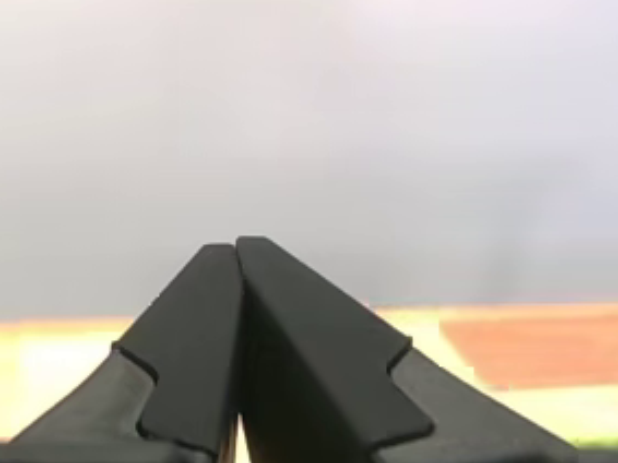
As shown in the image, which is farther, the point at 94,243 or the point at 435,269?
the point at 435,269

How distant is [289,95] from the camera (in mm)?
1053

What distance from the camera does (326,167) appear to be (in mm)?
1109

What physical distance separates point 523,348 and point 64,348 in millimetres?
283

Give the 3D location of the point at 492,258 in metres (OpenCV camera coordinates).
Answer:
(0.243, 0.033, 1.240)

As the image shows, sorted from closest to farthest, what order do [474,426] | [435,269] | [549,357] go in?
[474,426]
[549,357]
[435,269]

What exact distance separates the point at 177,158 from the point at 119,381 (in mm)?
990

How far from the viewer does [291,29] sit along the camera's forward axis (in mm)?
1020

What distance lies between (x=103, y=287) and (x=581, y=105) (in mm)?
662

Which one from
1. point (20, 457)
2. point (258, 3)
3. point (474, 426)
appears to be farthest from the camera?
point (258, 3)

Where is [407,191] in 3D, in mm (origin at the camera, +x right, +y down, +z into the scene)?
(124, -55, 1158)

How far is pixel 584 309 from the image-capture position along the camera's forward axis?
2.100 feet

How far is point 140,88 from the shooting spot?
992mm

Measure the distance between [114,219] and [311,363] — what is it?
100.4 cm

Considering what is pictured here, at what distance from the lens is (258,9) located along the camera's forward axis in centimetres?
99.7

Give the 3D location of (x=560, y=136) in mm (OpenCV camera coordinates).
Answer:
(324, -128, 1191)

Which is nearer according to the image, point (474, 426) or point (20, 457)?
point (20, 457)

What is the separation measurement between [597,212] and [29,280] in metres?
0.77

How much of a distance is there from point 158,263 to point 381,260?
30.0 centimetres

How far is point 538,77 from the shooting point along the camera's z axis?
1145 mm

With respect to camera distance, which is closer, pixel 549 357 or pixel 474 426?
pixel 474 426

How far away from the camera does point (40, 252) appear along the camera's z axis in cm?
103.6

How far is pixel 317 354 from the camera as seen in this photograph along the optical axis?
0.08 meters
